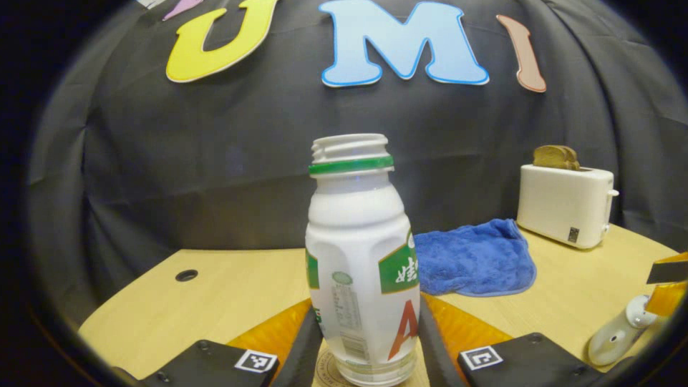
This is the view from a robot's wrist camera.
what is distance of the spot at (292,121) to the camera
about 425 mm
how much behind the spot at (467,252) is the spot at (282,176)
about 129 mm
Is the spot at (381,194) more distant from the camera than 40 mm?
yes
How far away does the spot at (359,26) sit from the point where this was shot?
about 375 mm
